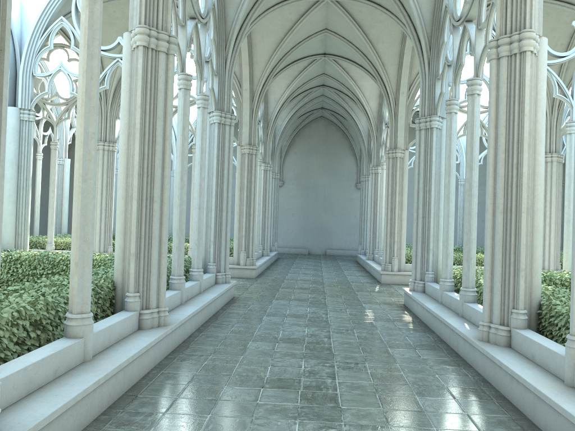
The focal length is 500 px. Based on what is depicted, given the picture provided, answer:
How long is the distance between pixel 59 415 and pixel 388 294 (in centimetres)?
984

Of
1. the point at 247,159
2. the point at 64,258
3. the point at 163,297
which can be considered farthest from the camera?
the point at 247,159

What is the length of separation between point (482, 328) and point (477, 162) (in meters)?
2.83

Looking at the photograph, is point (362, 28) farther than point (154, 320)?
Yes

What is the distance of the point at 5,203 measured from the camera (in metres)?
10.9

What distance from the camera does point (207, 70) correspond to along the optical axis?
979 cm

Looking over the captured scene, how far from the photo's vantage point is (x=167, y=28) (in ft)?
21.0

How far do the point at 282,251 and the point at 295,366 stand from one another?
22031 millimetres

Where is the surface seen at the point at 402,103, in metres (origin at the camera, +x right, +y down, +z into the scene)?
(3.46, -3.37, 15.00)

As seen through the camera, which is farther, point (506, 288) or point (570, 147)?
point (570, 147)

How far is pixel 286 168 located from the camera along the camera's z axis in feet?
92.5

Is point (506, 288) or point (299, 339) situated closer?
point (506, 288)

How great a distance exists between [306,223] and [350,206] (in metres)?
2.59

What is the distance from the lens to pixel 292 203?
92.3ft

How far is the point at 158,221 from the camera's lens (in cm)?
627

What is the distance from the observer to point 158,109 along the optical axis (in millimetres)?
6248

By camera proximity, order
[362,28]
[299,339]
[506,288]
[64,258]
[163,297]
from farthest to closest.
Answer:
[362,28] > [64,258] > [299,339] > [163,297] > [506,288]

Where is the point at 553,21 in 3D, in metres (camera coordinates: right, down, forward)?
(7.24, -5.30, 13.55)

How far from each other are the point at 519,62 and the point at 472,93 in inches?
73.0

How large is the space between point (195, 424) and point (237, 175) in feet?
38.6

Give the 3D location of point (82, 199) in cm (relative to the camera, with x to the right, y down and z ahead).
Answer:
(-191, -15, 465)

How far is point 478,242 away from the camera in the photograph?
27.5 m

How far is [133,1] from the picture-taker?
6212mm
